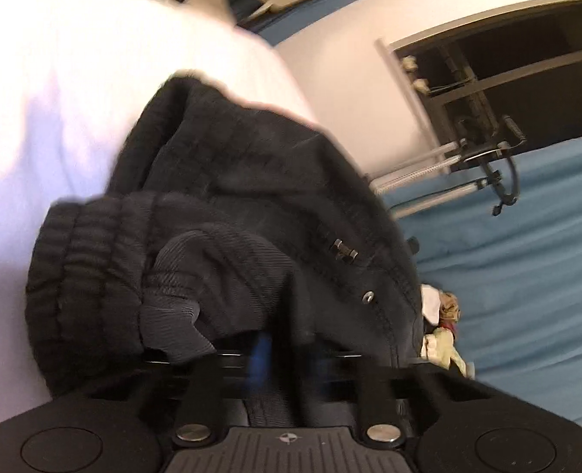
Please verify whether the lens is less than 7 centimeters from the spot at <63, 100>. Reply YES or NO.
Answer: NO
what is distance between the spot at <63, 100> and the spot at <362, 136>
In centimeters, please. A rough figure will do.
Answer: roughly 142 centimeters
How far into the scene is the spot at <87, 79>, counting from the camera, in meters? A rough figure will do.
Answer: About 0.16 meters.
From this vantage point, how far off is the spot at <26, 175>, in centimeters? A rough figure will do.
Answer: Close to 11 centimeters.
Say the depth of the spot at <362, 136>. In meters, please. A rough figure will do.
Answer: Close to 1.43 meters.
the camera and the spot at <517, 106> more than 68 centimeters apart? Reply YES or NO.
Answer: YES
